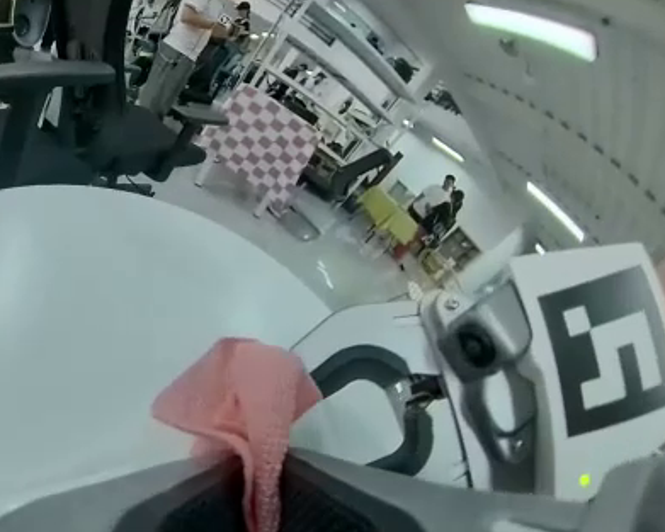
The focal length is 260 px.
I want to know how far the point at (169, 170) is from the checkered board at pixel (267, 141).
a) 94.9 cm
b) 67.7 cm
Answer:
a
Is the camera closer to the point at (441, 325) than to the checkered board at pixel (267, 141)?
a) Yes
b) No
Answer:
a
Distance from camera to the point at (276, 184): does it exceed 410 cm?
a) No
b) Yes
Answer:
a
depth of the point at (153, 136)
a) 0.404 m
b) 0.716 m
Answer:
b
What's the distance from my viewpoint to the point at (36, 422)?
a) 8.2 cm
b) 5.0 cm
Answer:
b
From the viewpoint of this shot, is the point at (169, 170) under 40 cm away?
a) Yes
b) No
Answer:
b
